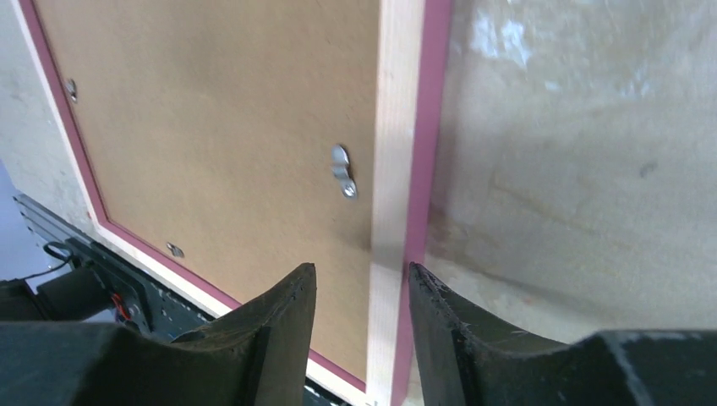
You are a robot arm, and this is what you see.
From this vantage point, how far off is the point at <161, 249> in cm? Round it. -> 33
Could you estimate how far the point at <281, 147> is from the camera in cm? Round it. -> 18
depth from camera for the point at <572, 34>
Use cm. Round it. -> 10
Looking at this photo, what's the depth of the point at <519, 279> in cm? Round it. -> 14
The point at <679, 320> — depth in cm? Round it. -> 12
Depth to the point at <402, 325>, please. Use cm. Round it. -> 17
What's the depth of the point at <396, 51> in this frame in cm? Round it. -> 12
